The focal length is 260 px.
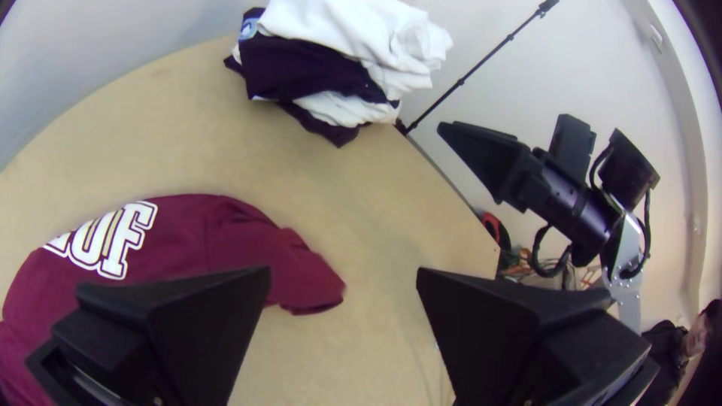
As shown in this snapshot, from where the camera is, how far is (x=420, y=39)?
28.2cm

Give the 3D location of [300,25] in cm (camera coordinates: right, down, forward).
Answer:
(-5.5, -23.6, 27.2)

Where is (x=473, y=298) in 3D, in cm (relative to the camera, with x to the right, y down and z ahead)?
(3.9, 2.7, 6.8)

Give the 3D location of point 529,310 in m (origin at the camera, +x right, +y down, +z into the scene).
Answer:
(0.042, 0.023, 0.044)

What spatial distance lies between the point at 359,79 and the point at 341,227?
213 millimetres

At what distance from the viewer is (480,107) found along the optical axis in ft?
3.89

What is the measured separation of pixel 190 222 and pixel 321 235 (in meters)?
0.17

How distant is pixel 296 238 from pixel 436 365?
290 mm

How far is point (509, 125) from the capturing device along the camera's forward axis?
118.5 cm

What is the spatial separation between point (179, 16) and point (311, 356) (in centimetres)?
66.4

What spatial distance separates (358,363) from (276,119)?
36.5 cm

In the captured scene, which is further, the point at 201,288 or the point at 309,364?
the point at 309,364

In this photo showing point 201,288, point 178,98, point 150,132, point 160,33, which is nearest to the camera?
point 201,288

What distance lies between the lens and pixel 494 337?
0.06 m

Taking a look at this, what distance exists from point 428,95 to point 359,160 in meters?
0.94

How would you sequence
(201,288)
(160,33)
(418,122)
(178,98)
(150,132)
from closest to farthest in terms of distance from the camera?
(201,288) < (150,132) < (178,98) < (160,33) < (418,122)

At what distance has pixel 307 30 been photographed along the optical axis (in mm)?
273

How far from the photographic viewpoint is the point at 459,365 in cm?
7.0

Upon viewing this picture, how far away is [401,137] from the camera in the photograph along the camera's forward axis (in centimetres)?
51.3

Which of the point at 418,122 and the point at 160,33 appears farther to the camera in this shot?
the point at 418,122

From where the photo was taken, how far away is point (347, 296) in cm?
31.4

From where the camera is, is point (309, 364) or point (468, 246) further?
point (468, 246)

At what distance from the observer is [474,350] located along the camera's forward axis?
63 millimetres
